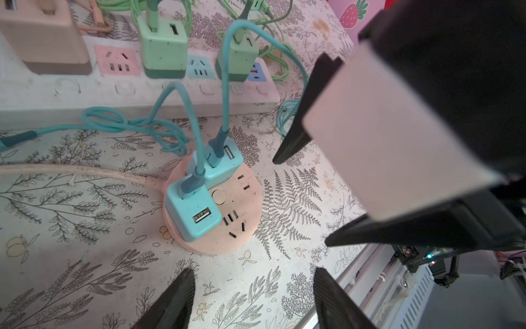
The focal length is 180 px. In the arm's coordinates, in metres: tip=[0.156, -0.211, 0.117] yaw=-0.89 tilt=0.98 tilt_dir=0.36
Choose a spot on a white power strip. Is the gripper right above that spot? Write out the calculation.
White power strip: pixel (46, 99)
Where the gripper would land: (205, 273)
Error right in the image ≈ -0.151 m
Error up in the image ≈ 0.121 m
Image right, in the arm's axes = (cos(yaw), sin(yaw)) = (cos(-0.89), sin(-0.89)) = (0.629, -0.777)
Image up, in the arm's axes = (-sin(yaw), cos(yaw)) = (0.777, 0.629)
Move = error right × image right + error up × image up = -0.151 × (0.629, -0.777) + 0.121 × (0.777, 0.629) = (-0.001, 0.193) m
Goal = tip + move = (0.156, -0.211) + (-0.001, 0.193) = (0.155, -0.018) m
Distance to move = √((-0.001)² + 0.193²) = 0.193 m
Lined up (within 0.02 m)? 0.193 ≥ 0.02, so no
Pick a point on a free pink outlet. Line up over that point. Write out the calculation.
Free pink outlet: pixel (116, 59)
Where the gripper would land: (205, 273)
Error right in the image ≈ -0.119 m
Error up in the image ≈ 0.183 m
Image right, in the arm's axes = (cos(yaw), sin(yaw)) = (cos(-0.89), sin(-0.89)) = (0.629, -0.777)
Image up, in the arm's axes = (-sin(yaw), cos(yaw)) = (0.777, 0.629)
Move = error right × image right + error up × image up = -0.119 × (0.629, -0.777) + 0.183 × (0.777, 0.629) = (0.067, 0.208) m
Goal = tip + move = (0.156, -0.211) + (0.067, 0.208) = (0.223, -0.003) m
Distance to move = √(0.067² + 0.208²) = 0.219 m
Lined up before moving (within 0.02 m)? 0.219 ≥ 0.02, so no
